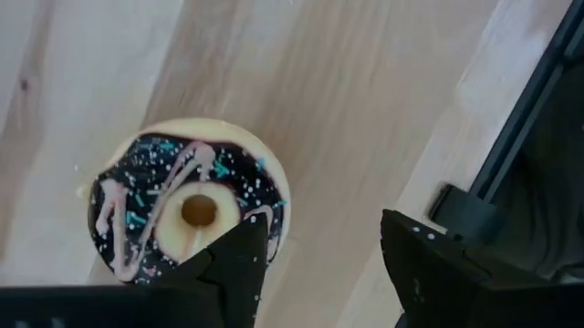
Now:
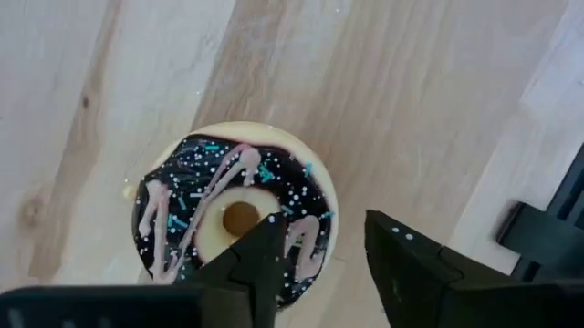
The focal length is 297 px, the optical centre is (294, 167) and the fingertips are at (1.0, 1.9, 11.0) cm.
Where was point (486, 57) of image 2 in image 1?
[425, 55]
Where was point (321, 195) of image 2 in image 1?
[274, 186]
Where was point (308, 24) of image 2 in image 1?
[263, 13]
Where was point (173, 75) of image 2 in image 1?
[124, 61]
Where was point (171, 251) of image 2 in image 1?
[131, 246]
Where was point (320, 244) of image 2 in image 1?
[275, 231]
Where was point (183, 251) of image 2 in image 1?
[144, 245]
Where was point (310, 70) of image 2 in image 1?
[265, 59]
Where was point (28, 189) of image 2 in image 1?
out of view
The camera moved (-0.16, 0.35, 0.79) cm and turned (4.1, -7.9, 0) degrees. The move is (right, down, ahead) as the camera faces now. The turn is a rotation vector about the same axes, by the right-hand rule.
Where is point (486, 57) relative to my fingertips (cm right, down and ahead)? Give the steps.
In image 1: (425, 55)
Lens distortion: small
With the camera's turn undone = (425, 55) rotated by (-4.1, 7.9, 0) degrees = (473, 71)
Parallax in y = 71 - 57 = 14 px
Pixels from centre = 71 - 167 = -96 px
Depth = (focal length * move down - pixels from centre * move ahead) / parallax = (297 * 0.35 - (-96) * 0.79) / 14 = (103.95 - (-75.84)) / 14 = 179.79 / 14 = 12.8 cm
Right of the camera: about 8.4 cm
Down from the camera: about -4.8 cm
From the fingertips = (right, down, depth) - fingertips = (8.4, -4.8, 12.8) - (1.0, 1.9, 11.0) = (7.4, -6.7, 1.8) cm
Would the fingertips close on that exact spot? no
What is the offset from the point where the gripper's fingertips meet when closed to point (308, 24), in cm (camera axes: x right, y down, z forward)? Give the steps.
In image 1: (263, 13)
Lens distortion: small
With the camera's turn undone = (263, 13) rotated by (-4.1, 7.9, 0) degrees = (304, 40)
Parallax in y = 40 - 24 = 16 px
Pixels from centre = 40 - 167 = -127 px
Depth = (focal length * move down - pixels from centre * move ahead) / parallax = (297 * 0.35 - (-127) * 0.79) / 16 = (103.95 - (-100.33)) / 16 = 204.28 / 16 = 12.8 cm
Right of the camera = (x - centre x) * depth / focal length = (308 - 294) * 12.8 / 297 = 0.6 cm
Down from the camera = (y - centre y) * depth / focal length = (24 - 167) * 12.8 / 297 = -6.2 cm
From the fingertips = (right, down, depth) - fingertips = (0.6, -6.2, 12.8) - (1.0, 1.9, 11.0) = (-0.4, -8.1, 1.8) cm
Would the fingertips close on that exact spot? no
